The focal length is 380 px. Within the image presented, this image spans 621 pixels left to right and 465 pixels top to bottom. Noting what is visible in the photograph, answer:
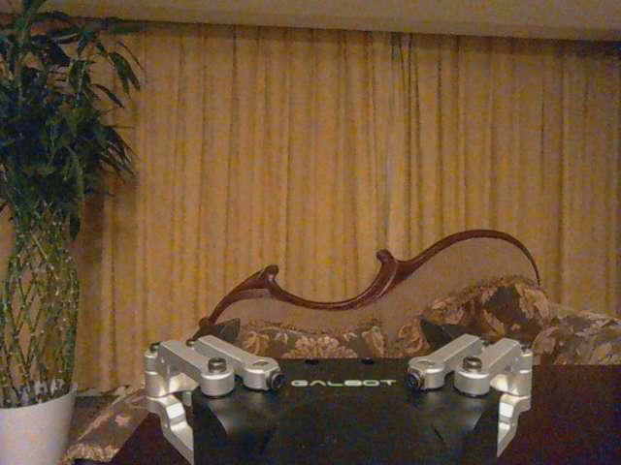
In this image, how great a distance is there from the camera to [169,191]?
2357mm

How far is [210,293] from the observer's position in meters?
2.397

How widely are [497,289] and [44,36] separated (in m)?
2.301

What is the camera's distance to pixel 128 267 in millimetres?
2334

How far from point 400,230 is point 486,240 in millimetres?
599

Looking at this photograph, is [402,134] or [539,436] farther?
[402,134]

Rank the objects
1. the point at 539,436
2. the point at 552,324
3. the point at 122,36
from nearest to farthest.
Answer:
the point at 539,436, the point at 552,324, the point at 122,36

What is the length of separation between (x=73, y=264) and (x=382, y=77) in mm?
2057

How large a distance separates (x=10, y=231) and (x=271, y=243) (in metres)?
1.540

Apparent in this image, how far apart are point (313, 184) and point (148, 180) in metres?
1.018

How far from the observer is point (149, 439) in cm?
47.1

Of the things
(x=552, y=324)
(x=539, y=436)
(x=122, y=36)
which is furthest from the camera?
(x=122, y=36)

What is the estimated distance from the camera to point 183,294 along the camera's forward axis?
7.825ft

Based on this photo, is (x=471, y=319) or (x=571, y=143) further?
(x=571, y=143)

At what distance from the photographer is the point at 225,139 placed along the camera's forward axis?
237.2 cm

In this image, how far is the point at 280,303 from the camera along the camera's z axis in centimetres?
185.5

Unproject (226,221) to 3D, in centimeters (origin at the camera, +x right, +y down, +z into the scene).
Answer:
(-53.4, -9.7, 238.7)

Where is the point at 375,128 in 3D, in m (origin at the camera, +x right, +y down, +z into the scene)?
(0.406, -0.691, 2.427)

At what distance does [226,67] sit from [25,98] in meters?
1.146

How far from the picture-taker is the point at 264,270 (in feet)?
6.170

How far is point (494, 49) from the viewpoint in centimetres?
250.9

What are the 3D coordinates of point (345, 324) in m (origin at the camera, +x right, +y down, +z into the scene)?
(0.155, 0.400, 1.754)

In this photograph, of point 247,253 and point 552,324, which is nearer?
point 552,324
